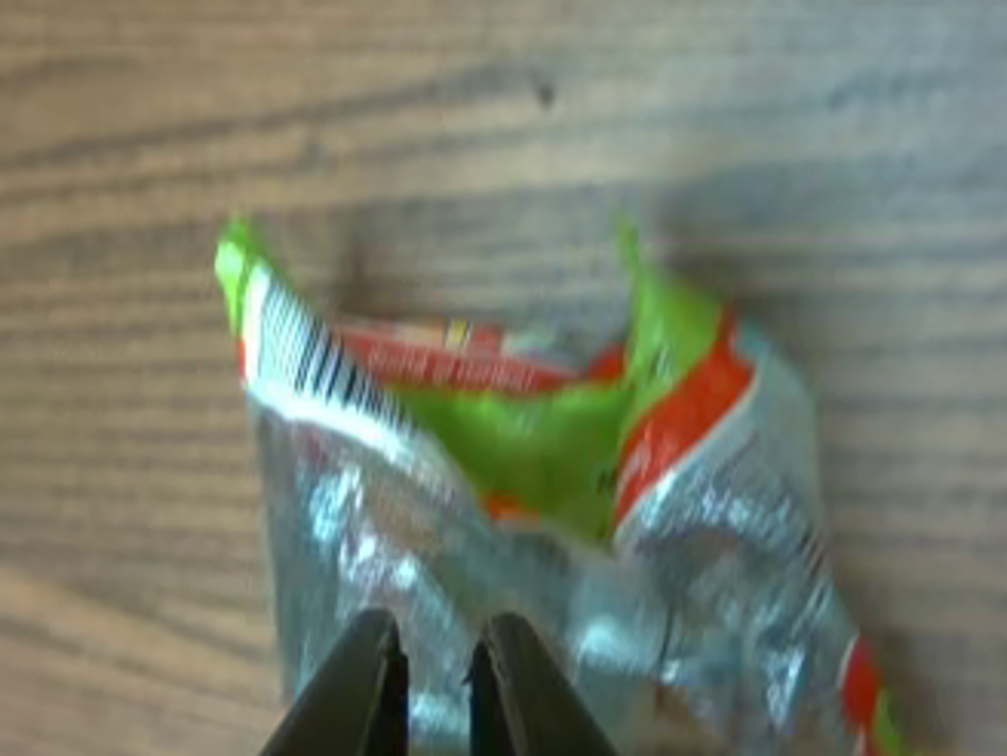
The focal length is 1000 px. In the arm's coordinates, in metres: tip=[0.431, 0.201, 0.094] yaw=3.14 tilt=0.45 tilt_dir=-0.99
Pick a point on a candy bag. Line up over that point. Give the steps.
Candy bag: at (526, 474)
Where the gripper would land: (551, 482)
Error right in the image: about -0.004 m
Error up in the image: about 0.001 m
Image right, in the arm's axes = (cos(yaw), sin(yaw)) = (cos(3.14), sin(3.14)) = (-1.000, 0.002)
Image up, in the arm's axes = (-sin(yaw), cos(yaw)) = (-0.002, -1.000)
Move = error right * image right + error up * image up = -0.004 * (-1.000, 0.002) + 0.001 * (-0.002, -1.000) = (0.004, -0.001) m
Goal = tip + move = (0.431, 0.201) + (0.004, -0.001) = (0.435, 0.200) m
Distance to move = sqrt(0.004^2 + (-0.001)^2) = 0.004 m
Lined up to begin with (within 0.02 m)? 0.004 < 0.02, so yes
